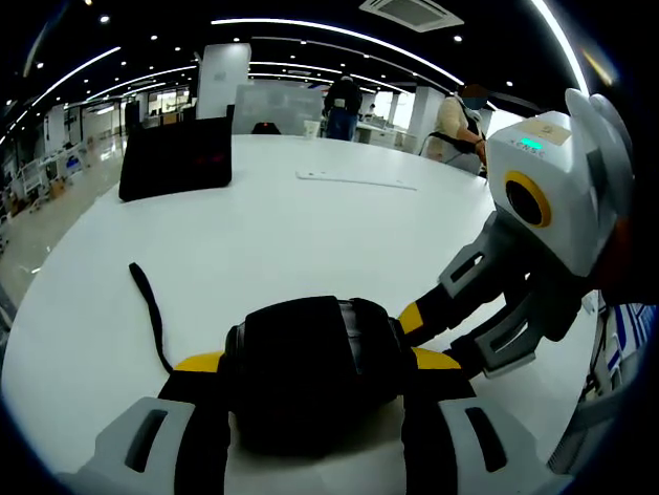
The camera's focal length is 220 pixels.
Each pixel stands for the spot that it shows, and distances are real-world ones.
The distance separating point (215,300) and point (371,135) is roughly 350.3cm.
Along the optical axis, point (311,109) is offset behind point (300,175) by 57.6cm.
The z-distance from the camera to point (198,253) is 21.1cm.
